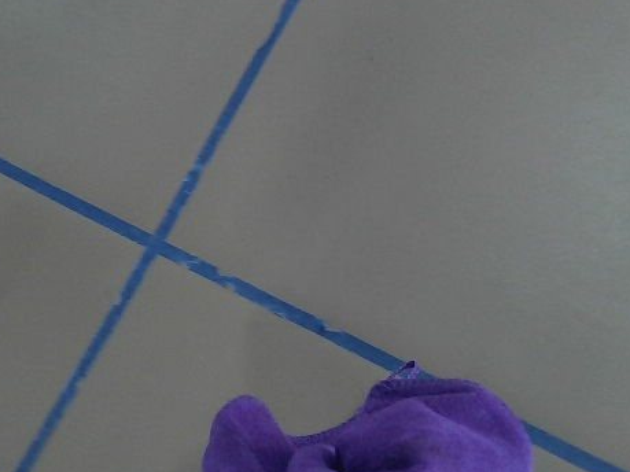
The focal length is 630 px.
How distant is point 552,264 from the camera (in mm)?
398

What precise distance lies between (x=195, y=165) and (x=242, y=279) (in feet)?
0.30

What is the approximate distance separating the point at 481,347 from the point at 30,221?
318mm

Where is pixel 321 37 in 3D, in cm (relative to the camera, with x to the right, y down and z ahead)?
(0.5, -14.4, 46.8)

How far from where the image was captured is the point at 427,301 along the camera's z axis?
399 millimetres

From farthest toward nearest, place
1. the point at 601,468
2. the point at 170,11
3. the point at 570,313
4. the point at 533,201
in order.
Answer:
the point at 170,11
the point at 533,201
the point at 570,313
the point at 601,468

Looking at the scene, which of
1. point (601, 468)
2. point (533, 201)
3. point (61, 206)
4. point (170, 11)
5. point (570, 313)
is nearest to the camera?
point (601, 468)

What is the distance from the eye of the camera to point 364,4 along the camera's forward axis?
0.47 meters

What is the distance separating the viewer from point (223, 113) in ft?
1.50

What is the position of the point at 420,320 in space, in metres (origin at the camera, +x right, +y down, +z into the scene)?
(0.066, 0.053, 0.396)

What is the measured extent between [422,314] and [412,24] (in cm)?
21.2

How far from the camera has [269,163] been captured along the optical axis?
441mm

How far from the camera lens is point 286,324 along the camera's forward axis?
40.4 centimetres

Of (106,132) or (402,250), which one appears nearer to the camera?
(402,250)

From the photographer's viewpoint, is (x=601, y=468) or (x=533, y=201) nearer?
(x=601, y=468)

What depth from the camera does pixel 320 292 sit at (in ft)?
1.34

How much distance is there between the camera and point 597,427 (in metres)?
0.36

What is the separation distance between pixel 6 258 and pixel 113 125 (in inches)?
4.75

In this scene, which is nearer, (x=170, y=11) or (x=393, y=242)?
(x=393, y=242)

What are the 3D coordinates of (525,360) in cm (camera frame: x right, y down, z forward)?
(12.7, 7.5, 38.2)

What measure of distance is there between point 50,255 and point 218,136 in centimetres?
14.3

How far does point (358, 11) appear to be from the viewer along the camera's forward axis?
471 mm

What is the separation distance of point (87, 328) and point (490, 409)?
1.002 ft
